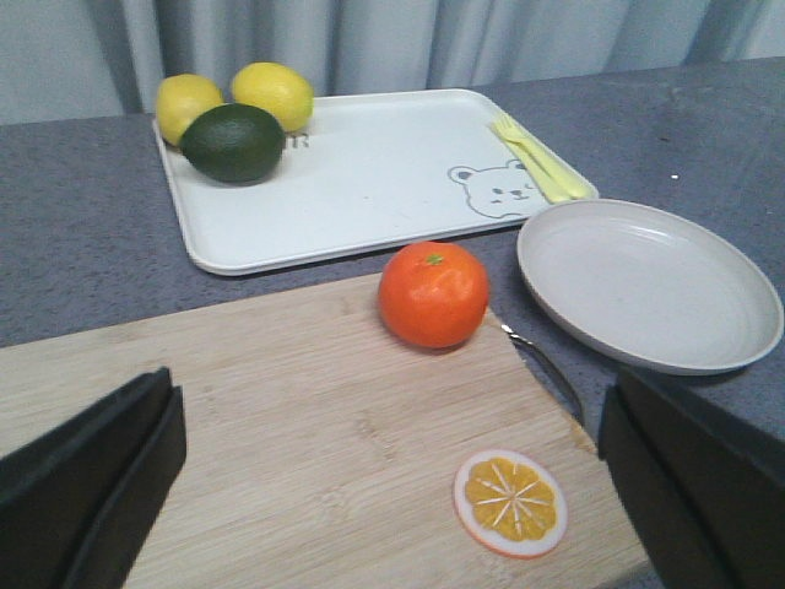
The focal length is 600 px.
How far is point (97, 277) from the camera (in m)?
0.42
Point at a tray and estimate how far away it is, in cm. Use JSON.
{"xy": [385, 171], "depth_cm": 58.3}
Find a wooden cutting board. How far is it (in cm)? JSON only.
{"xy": [334, 432], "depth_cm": 33.2}
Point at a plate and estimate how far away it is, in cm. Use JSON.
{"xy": [642, 282], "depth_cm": 48.9}
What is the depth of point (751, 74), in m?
0.95
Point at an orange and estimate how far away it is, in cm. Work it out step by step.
Location: (434, 291)
Edges: (378, 295), (488, 295)
Apparent size = 488 - 378 = 110 px
Physical size ≈ 7.0 cm
Depth = focal length * physical size / apparent size = 600 * 7.0 / 110 = 38.2 cm
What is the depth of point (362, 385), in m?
0.36
